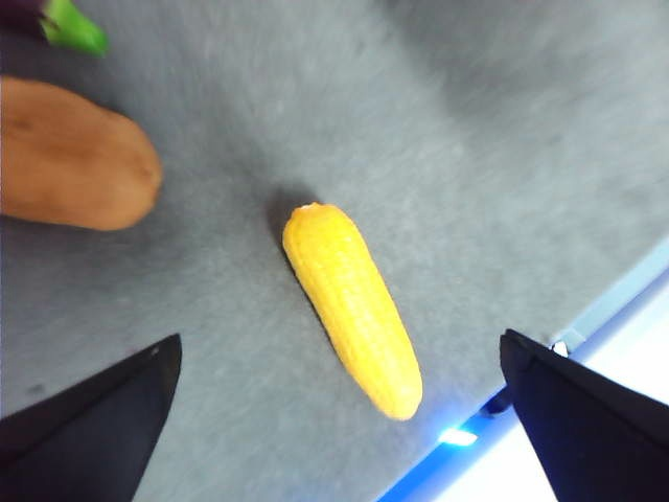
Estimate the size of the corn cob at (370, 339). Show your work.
Physical size ≈ 13.5 cm
Endpoints: (304, 206), (409, 417)
Size in the image = √((409 − 304)² + (417 − 206)²) = 236 px
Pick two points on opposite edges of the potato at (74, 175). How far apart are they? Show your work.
Physical size ≈ 5.6 cm
Endpoints: (68, 224), (85, 98)
Size in the image = √((85 − 68)² + (224 − 98)²) = 127 px
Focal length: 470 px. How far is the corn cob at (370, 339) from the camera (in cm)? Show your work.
Distance = focal length × physical size ÷ size in the image = 470 × 13.5 ÷ 236 = 26.9 cm
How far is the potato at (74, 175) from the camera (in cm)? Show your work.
Distance = focal length × physical size ÷ size in the image = 470 × 5.6 ÷ 127 = 20.7 cm
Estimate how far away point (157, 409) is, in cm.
11.6
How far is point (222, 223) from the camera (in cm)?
27.3
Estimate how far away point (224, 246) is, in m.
0.271
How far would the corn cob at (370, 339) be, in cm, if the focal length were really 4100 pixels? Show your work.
Distance = focal length × physical size ÷ size in the image = 4100 × 13.5 ÷ 236 = 234.5 cm
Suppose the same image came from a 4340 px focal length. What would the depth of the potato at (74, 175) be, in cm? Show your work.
Distance = focal length × physical size ÷ size in the image = 4340 × 5.6 ÷ 127 = 191.4 cm
